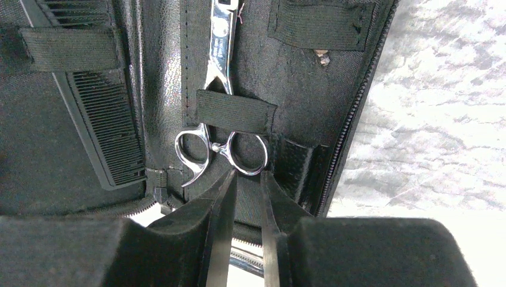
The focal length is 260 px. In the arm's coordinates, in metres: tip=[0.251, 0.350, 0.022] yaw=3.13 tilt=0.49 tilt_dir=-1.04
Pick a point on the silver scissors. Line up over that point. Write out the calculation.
Silver scissors: at (222, 13)
Spot straight below the gripper: (248, 172)
Gap right in the image: about -0.011 m
Gap up in the image: about 0.083 m
Image right, in the arm's axes = (cos(yaw), sin(yaw)) = (cos(3.13), sin(3.13)) = (-1.000, 0.012)
Image up, in the arm's axes = (-sin(yaw), cos(yaw)) = (-0.012, -1.000)
Move = gap right * image right + gap up * image up = -0.011 * (-1.000, 0.012) + 0.083 * (-0.012, -1.000) = (0.010, -0.083) m
Goal = tip + move = (0.251, 0.350) + (0.010, -0.083) = (0.261, 0.267) m
Distance to move = sqrt(0.010^2 + (-0.083)^2) = 0.084 m
Lined up before the move (within 0.02 m)? 0.084 >= 0.02, so no
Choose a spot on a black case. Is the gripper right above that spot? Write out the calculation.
Black case: at (51, 185)
Spot straight below the gripper: (248, 172)
Gap right in the image: about -0.105 m
Gap up in the image: about -0.002 m
Image right, in the arm's axes = (cos(yaw), sin(yaw)) = (cos(3.13), sin(3.13)) = (-1.000, 0.012)
Image up, in the arm's axes = (-sin(yaw), cos(yaw)) = (-0.012, -1.000)
Move = gap right * image right + gap up * image up = -0.105 * (-1.000, 0.012) + (-0.002) * (-0.012, -1.000) = (0.105, 0.001) m
Goal = tip + move = (0.251, 0.350) + (0.105, 0.001) = (0.356, 0.351) m
Distance to move = sqrt(0.105^2 + 0.001^2) = 0.105 m
Lined up (within 0.02 m)? 0.105 >= 0.02, so no
